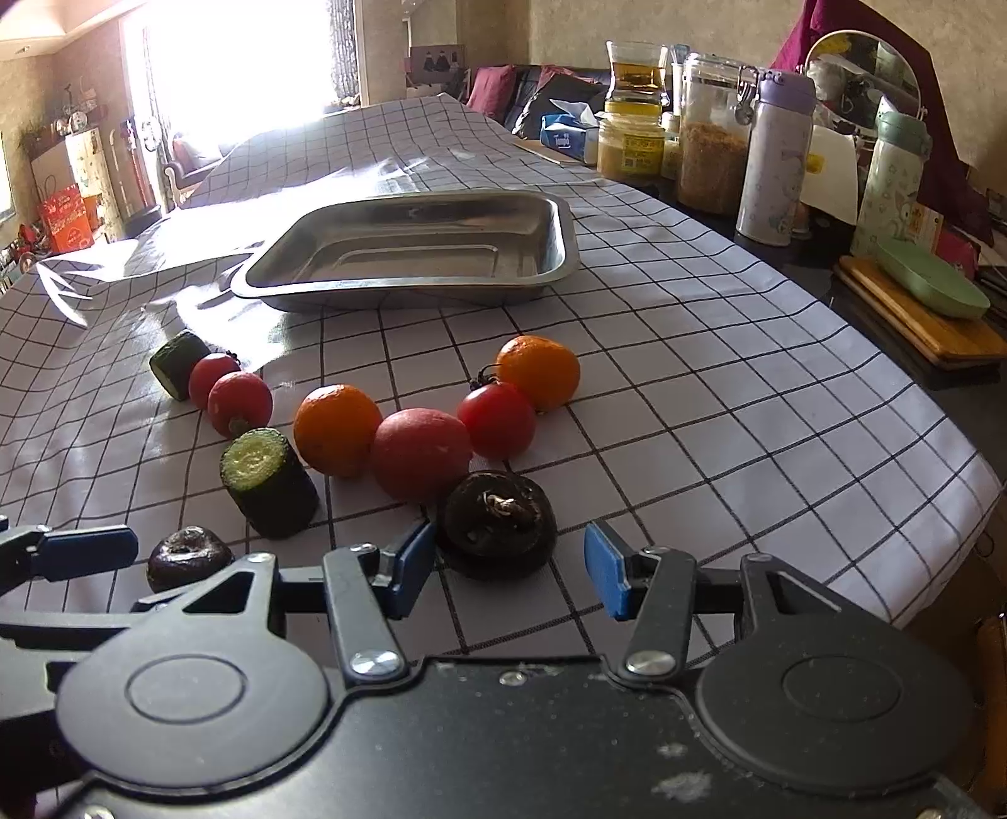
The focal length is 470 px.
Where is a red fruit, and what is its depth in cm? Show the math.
Location: (421, 450)
Endpoints: (371, 453), (471, 457)
Apparent span = √((471 − 371)² + (457 − 453)²) = 100 px
True span ≈ 3.9 cm
Distance from the camera = focal length × true span ÷ apparent span = 470 × 3.9 ÷ 100 = 18.3 cm
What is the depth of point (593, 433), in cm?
22.1
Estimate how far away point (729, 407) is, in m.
0.234
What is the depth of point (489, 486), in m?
0.163
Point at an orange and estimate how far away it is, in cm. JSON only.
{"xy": [337, 422], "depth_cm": 18.3}
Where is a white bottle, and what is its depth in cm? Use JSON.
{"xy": [781, 126], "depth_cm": 33.1}
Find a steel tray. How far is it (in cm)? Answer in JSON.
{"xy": [459, 246], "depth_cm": 38.0}
